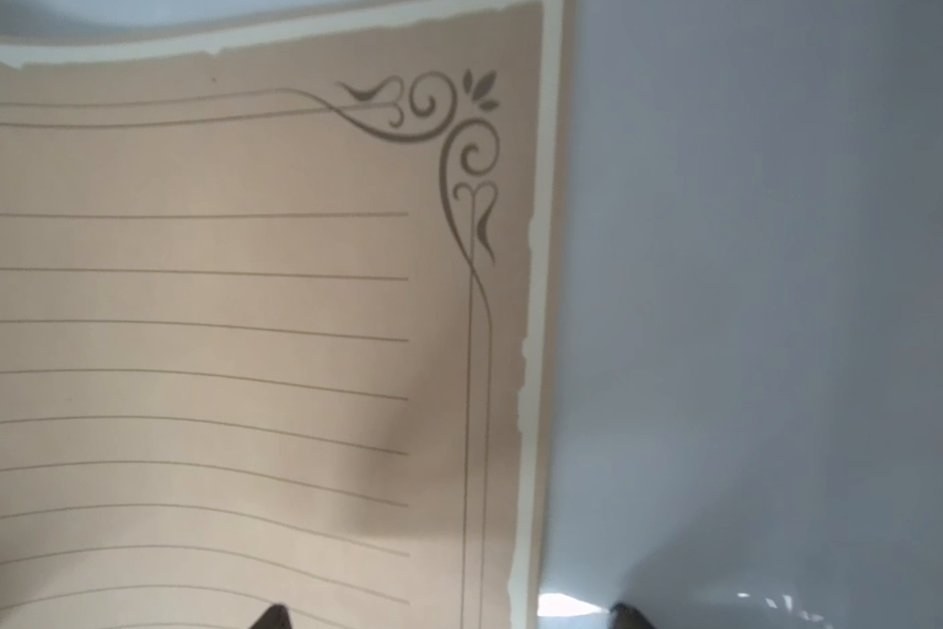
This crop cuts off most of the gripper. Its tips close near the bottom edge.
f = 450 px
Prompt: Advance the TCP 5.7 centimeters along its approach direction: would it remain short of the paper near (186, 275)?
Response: nope

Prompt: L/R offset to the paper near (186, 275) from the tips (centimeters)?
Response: 6.2 to the left

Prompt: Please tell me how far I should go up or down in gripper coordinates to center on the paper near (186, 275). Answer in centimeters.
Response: 5.8 up

